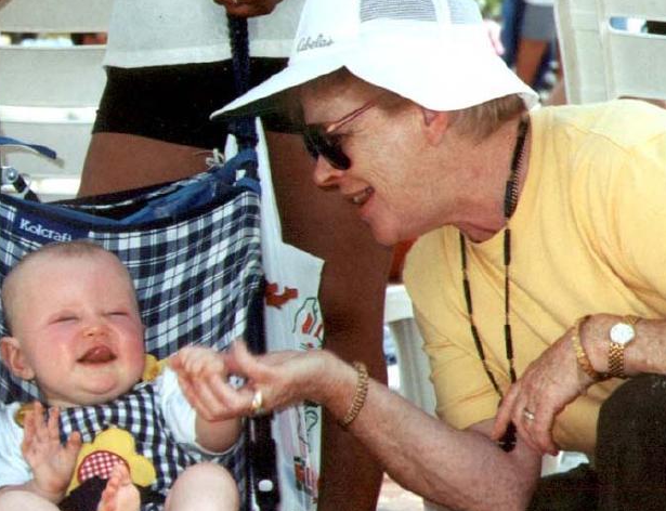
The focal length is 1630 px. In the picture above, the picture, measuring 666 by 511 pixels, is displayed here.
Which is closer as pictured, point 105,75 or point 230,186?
point 230,186

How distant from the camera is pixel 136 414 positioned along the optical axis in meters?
2.85

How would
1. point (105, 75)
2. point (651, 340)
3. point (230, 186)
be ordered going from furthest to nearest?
point (105, 75) → point (230, 186) → point (651, 340)

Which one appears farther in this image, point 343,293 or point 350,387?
point 343,293

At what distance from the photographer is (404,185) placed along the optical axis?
2649mm

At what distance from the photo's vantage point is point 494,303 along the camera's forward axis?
2.83 meters

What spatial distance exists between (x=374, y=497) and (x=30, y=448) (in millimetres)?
762

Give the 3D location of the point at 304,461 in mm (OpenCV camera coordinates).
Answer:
(-50, 364, 2868)

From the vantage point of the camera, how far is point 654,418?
7.72ft

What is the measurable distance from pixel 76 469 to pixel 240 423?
0.29m

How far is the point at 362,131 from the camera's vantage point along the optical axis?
263 cm

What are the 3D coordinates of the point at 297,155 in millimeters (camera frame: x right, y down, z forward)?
(-68, -190, 3078)

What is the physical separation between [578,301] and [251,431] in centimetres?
60

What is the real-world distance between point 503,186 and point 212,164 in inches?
23.6

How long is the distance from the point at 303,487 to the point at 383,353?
0.44 metres

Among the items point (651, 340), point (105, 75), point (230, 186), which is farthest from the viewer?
point (105, 75)

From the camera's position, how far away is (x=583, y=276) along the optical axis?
2676 mm

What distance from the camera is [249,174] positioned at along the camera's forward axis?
2.93 metres

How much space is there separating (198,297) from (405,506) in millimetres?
1483

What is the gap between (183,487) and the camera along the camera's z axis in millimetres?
2676

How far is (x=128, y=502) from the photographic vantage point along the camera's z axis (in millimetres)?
2460

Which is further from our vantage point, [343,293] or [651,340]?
[343,293]

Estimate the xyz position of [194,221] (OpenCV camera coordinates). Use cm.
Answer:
(-25, -6, 297)
